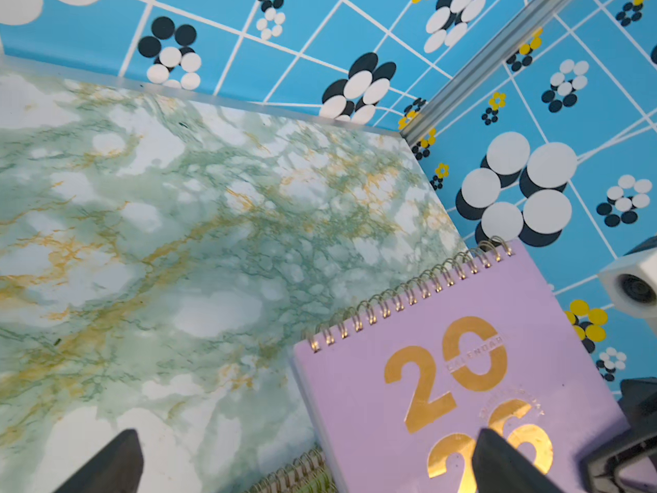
Prompt: lateral offset of the held calendar near column 460, row 385 from the gripper fingers?
Response: 8.5 centimeters to the right.

Prompt: How far ahead of your fingertips is the held calendar near column 460, row 385, counting only the way the gripper faces?
Response: 7.3 centimeters.

